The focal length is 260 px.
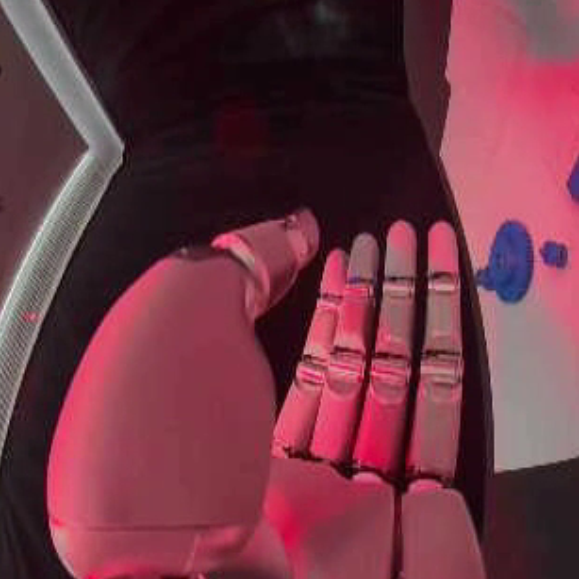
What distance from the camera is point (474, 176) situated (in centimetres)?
26.9

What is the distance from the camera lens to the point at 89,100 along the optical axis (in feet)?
4.516

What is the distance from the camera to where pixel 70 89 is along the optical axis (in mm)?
1219

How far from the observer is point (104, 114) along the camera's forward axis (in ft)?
4.836

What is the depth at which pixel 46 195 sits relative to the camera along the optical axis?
1.090m

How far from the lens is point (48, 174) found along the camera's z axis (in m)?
1.103

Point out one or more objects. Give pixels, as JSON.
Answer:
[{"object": "board", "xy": [555, 82]}]

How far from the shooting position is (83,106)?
4.391 ft
